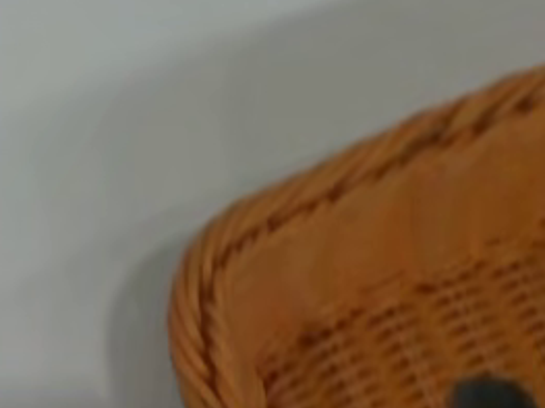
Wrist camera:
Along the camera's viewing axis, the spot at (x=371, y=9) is 44.7cm out.
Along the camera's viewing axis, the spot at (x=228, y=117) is 42.8cm out.
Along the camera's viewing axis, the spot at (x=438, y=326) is 41.0cm out.
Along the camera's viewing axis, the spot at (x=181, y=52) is 42.9cm out.
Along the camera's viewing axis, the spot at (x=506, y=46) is 45.5cm out.
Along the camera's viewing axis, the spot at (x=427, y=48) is 44.9cm out.
